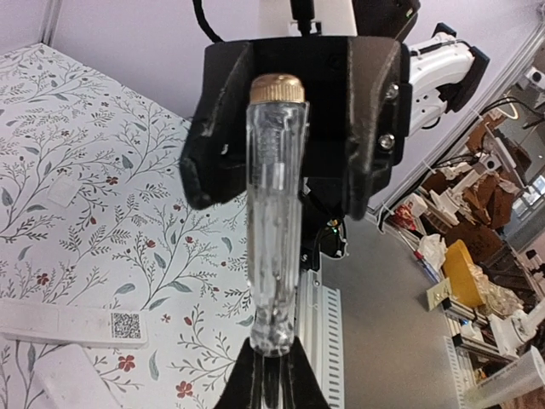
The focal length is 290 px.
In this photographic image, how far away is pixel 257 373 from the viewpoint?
0.072 meters

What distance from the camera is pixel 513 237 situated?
10.759 feet

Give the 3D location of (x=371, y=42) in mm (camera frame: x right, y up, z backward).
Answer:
(40, 63, -99)

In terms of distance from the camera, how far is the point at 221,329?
314 millimetres

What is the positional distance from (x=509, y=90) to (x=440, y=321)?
1.893 feet

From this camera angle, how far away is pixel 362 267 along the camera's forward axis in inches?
21.67

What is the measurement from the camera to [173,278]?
327mm

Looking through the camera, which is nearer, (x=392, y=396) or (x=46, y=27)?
(x=392, y=396)

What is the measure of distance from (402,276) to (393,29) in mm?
580

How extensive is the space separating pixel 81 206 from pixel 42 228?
0.062m

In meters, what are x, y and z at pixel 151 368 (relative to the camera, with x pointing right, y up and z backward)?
(-0.118, -0.165, -0.239)

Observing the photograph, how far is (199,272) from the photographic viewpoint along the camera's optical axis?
0.355 m

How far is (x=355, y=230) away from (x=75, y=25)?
33.61 inches

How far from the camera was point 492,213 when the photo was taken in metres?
3.482

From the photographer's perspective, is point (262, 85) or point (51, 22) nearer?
point (262, 85)

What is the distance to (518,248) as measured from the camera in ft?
8.755

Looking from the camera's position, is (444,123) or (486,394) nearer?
(486,394)

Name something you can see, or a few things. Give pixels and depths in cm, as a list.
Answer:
- remote [69,324]: 20.4 cm
- cloth [103,153]: 39.5 cm
